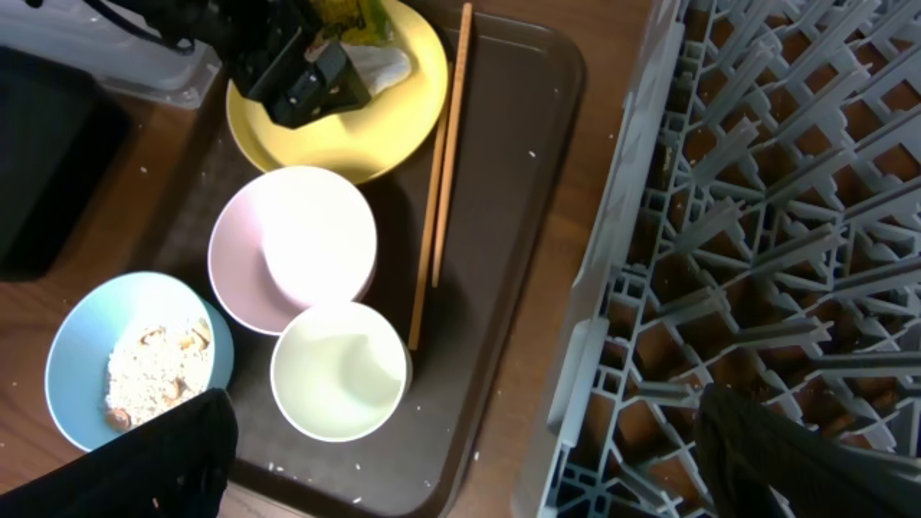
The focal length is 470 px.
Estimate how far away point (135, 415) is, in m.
0.328
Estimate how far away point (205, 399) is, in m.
0.087
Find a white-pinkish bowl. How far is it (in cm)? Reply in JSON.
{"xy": [292, 249], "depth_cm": 35.5}
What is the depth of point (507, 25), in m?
0.393
